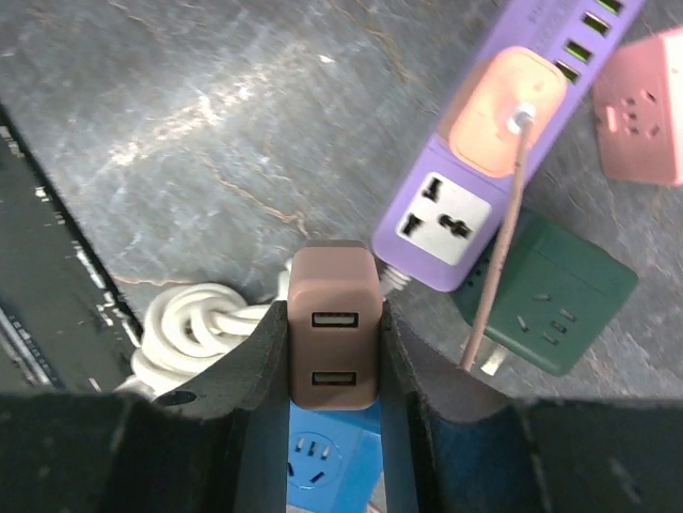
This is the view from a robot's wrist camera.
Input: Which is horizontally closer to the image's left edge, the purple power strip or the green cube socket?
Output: The purple power strip
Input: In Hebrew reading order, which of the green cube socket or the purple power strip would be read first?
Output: The green cube socket
